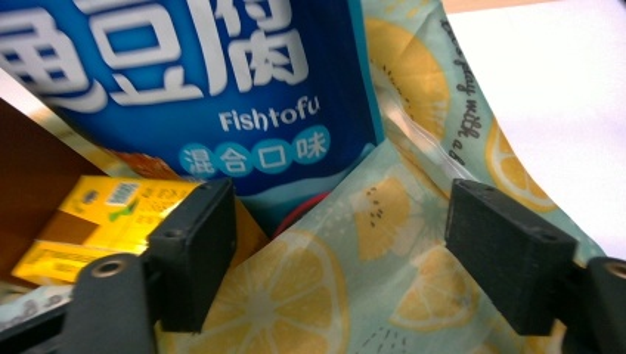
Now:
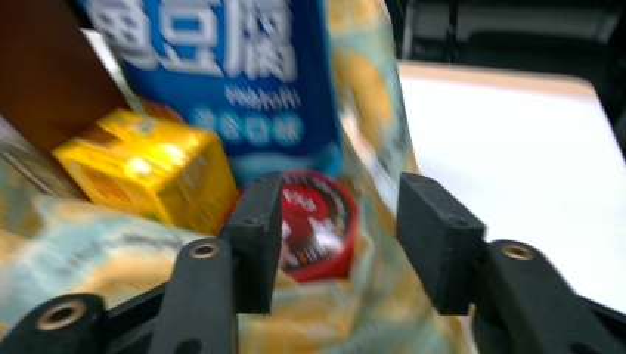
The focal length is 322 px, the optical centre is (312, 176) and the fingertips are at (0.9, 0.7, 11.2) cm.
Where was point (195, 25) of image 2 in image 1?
[144, 36]
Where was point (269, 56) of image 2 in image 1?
[264, 54]
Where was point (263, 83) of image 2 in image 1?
[264, 93]
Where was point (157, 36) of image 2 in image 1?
[97, 64]
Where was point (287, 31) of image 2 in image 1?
[284, 11]
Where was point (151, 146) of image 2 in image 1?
[136, 224]
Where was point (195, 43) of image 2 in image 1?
[151, 61]
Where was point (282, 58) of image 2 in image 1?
[285, 51]
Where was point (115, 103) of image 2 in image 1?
[78, 171]
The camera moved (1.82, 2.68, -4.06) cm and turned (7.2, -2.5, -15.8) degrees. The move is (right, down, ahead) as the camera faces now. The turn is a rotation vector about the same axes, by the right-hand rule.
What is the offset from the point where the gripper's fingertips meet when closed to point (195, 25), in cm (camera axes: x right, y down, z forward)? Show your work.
In image 1: (144, 36)
Lens distortion: small
With the camera's turn undone = (144, 36) rotated by (-7.2, 2.5, 15.8) degrees = (205, 48)
Parallax in y = 48 - 25 = 23 px
Pixels from centre = 48 - 176 = -128 px
Depth = (focal length * move down - pixels from centre * move ahead) / parallax = (322 * 2.68 - (-128) * (-4.06)) / 23 = (862.96 - 519.68) / 23 = 343.28 / 23 = 14.9 cm
Right of the camera = (x - centre x) * depth / focal length = (195 - 312) * 14.9 / 322 = -5.4 cm
Down from the camera = (y - centre y) * depth / focal length = (25 - 176) * 14.9 / 322 = -7.0 cm
Offset = (right, down, depth) - fingertips = (-5.4, -7.0, 14.9) - (0.9, 0.7, 11.2) = (-6.3, -7.7, 3.7) cm
Between the fingers? no
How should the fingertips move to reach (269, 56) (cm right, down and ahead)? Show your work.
In image 1: (264, 54)
Lens distortion: small
With the camera's turn undone = (264, 54) rotated by (-7.2, 2.5, 15.8) degrees = (308, 92)
Parallax in x = 308 - 269 = 39 px
Pixels from centre = 308 - 312 = -4 px
Depth = (focal length * move right - pixels from centre * move ahead) / parallax = (322 * 1.82 - (-4) * (-4.06)) / 39 = (586.04 - 16.24) / 39 = 569.8 / 39 = 14.6 cm
Right of the camera = (x - centre x) * depth / focal length = (269 - 312) * 14.6 / 322 = -1.9 cm
Down from the camera = (y - centre y) * depth / focal length = (56 - 176) * 14.6 / 322 = -5.4 cm
Offset = (right, down, depth) - fingertips = (-1.9, -5.4, 14.6) - (0.9, 0.7, 11.2) = (-2.8, -6.1, 3.4) cm
Between the fingers? no
